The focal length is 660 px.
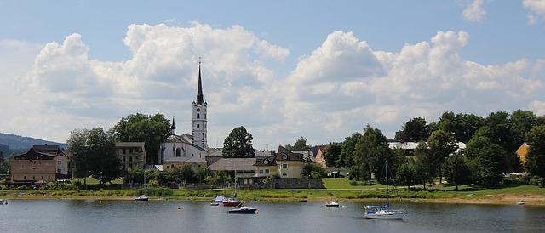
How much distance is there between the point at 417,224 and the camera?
69.1 metres

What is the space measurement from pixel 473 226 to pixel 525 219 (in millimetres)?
7918

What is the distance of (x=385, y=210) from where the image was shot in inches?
3061

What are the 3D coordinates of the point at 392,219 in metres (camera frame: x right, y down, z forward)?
(13.78, 11.91, 75.62)

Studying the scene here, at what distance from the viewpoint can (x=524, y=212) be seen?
258 ft

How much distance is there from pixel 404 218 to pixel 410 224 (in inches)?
223

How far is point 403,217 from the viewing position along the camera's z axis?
7638 centimetres

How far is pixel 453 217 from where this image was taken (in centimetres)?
7462

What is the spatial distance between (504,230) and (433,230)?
6494 mm

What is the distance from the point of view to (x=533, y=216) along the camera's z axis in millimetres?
73312

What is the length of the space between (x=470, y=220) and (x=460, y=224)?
3.96 metres

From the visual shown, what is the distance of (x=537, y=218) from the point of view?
7138cm

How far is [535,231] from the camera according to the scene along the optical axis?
60.2m

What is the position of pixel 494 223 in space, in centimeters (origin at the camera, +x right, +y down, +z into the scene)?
(2305, 1111, 6825)

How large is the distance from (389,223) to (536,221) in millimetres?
15251

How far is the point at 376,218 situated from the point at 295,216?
9.62 m

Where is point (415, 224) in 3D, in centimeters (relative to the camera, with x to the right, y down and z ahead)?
(1514, 1146, 6931)

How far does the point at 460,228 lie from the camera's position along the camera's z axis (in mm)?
64938
